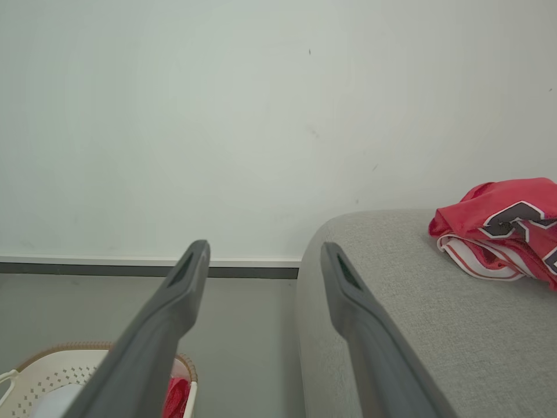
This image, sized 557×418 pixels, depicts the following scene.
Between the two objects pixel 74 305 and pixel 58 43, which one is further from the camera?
pixel 74 305

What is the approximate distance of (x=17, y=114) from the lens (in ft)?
2.095

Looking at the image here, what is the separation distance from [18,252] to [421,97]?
3.819ft

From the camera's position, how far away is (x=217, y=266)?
0.814 meters

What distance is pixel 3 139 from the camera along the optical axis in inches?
25.91

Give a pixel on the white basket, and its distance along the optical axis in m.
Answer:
(38, 372), 0.417 m

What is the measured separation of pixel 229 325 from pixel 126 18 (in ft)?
2.324

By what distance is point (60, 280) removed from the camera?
80.0cm

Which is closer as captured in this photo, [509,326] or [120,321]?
[509,326]

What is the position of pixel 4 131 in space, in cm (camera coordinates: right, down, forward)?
(-66.3, -19.0, 65.2)

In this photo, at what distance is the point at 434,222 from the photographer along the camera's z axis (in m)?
0.378

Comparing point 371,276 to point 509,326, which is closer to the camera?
point 509,326

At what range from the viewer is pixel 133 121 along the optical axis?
2.147 feet

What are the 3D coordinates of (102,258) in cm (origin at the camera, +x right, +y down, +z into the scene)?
(-52.2, 14.4, 80.2)

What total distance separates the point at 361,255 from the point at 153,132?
55.0 centimetres

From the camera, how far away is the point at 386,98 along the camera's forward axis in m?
0.645

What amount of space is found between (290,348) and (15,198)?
0.821 m

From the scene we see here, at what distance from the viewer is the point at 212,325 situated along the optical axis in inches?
26.74

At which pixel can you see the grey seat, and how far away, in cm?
(421, 324), 26.9 cm
